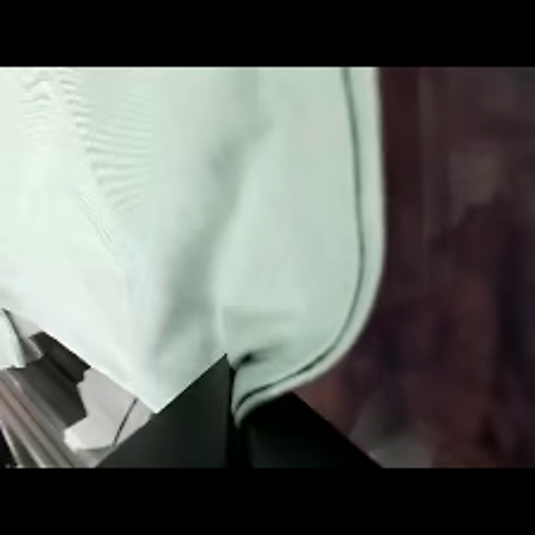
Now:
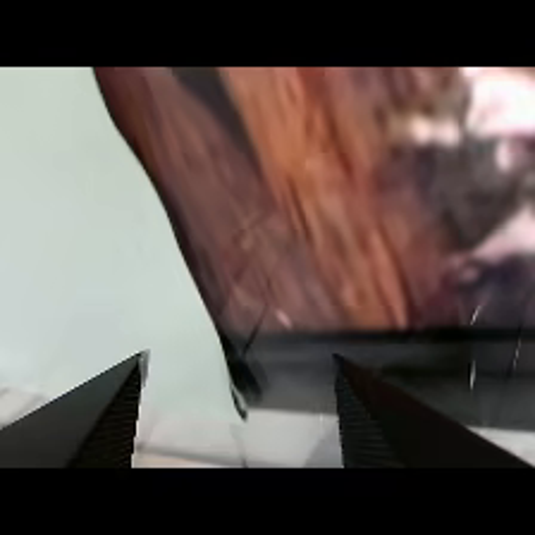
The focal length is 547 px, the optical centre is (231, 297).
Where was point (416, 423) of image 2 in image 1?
on the gripper
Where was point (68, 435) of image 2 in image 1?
on the gripper
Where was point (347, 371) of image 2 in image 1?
on the gripper
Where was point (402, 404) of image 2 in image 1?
on the gripper
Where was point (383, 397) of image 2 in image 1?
on the gripper
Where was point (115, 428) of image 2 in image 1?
on the gripper
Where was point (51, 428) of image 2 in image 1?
on the gripper
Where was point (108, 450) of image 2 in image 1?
on the gripper
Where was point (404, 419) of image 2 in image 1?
on the gripper
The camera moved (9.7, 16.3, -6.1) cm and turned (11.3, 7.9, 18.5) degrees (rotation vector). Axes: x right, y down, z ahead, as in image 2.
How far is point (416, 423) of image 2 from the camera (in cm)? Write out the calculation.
Same point in image 1: it moves with the camera, so can't triangulate
Depth by eye: about 12.2 cm
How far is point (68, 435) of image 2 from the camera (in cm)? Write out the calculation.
Same point in image 1: it moves with the camera, so can't triangulate
Depth by eye: about 11.4 cm
